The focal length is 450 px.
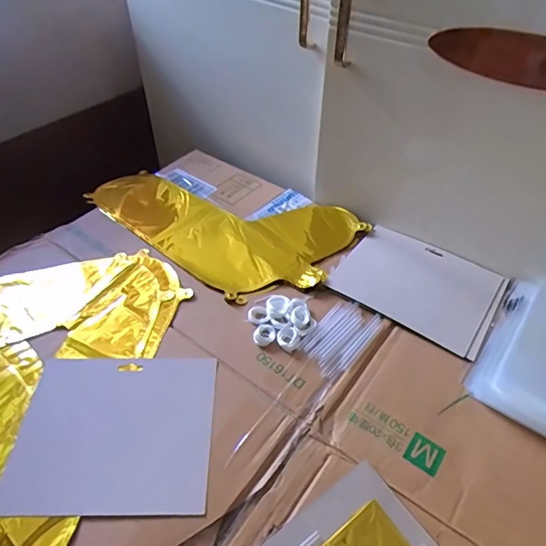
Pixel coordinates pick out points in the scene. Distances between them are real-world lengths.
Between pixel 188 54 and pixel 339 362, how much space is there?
3.093ft

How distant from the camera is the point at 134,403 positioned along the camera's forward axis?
51.0 centimetres

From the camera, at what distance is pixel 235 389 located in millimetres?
502

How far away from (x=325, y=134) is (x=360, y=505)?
49.4 cm

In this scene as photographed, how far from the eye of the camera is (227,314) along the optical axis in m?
0.57

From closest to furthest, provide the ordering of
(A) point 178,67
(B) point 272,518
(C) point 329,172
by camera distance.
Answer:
(B) point 272,518
(C) point 329,172
(A) point 178,67

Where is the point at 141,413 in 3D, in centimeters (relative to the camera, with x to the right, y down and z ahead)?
(-14.8, 15.9, 51.0)

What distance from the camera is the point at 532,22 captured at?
1024 millimetres

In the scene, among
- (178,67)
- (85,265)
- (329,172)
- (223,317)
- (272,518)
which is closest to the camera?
(272,518)

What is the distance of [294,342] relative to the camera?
0.54 meters

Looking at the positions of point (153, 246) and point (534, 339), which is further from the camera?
point (153, 246)

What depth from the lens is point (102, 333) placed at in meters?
0.54

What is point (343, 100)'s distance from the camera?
0.63m

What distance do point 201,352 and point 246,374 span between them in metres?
0.06

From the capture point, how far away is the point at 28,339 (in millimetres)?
535

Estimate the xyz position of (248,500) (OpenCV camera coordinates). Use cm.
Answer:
(-2.3, 21.2, 42.2)

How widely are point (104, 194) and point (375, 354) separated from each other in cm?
51.4

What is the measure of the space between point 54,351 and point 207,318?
0.18m

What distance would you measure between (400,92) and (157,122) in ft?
2.34

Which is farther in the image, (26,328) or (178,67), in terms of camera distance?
(178,67)

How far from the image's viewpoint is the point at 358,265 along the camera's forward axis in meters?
0.64

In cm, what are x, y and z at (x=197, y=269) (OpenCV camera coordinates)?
(-10.4, -0.5, 62.7)
